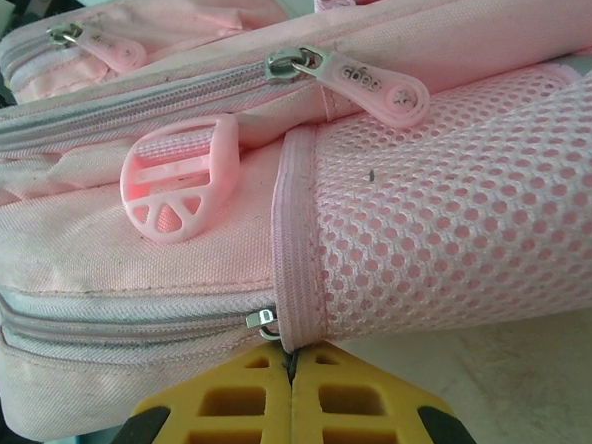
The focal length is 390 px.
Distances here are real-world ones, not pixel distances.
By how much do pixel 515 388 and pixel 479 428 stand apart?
3.0 cm

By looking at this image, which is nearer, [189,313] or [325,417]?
[325,417]

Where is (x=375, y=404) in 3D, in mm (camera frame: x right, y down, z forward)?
(14, 33, 70)

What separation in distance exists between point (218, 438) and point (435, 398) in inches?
1.39

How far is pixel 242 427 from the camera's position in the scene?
59 millimetres

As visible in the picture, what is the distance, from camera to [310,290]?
0.086 metres

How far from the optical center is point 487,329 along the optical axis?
9.60 inches

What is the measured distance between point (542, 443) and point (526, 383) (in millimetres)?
29

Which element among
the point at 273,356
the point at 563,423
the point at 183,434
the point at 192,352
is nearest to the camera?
the point at 183,434

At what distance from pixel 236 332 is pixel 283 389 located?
0.111 feet

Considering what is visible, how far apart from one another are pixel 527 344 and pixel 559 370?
0.067 ft

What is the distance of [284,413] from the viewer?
2.43 inches

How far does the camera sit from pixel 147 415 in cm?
6.0

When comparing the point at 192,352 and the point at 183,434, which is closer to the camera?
the point at 183,434

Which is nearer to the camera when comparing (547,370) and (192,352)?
(192,352)

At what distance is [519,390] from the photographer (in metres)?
0.213

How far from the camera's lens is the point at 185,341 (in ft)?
0.338

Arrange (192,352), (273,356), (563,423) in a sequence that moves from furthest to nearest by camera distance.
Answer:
(563,423) → (192,352) → (273,356)

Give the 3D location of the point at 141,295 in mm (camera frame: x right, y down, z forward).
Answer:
(-41, 19, 103)

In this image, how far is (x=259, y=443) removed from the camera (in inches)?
2.19

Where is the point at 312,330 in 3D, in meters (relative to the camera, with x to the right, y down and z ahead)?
(0.004, 0.024, 0.087)

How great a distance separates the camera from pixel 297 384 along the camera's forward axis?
0.070m

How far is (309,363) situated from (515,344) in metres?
0.197
